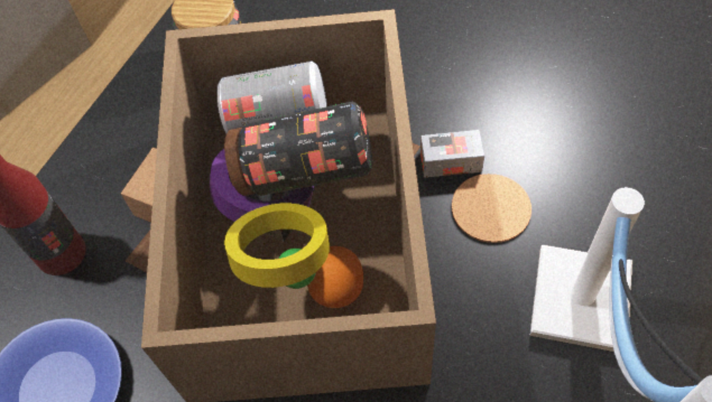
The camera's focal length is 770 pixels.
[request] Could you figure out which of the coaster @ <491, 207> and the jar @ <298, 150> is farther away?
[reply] the coaster
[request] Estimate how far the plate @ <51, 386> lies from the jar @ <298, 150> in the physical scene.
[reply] about 15.0 inches
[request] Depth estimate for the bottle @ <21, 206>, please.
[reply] about 31.2 inches
